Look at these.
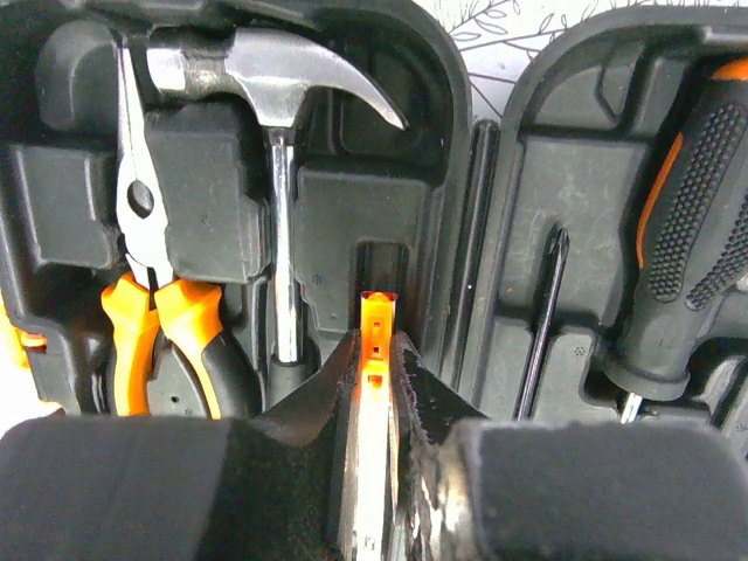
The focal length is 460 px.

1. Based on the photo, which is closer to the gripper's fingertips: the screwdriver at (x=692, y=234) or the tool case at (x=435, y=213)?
The tool case.
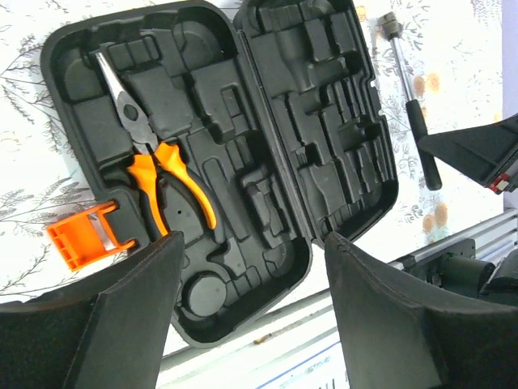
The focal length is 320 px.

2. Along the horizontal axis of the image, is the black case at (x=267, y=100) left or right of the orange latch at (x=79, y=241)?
Right.
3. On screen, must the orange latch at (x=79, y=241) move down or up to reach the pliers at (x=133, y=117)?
Up.
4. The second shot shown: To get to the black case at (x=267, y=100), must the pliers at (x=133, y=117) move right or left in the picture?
Right.
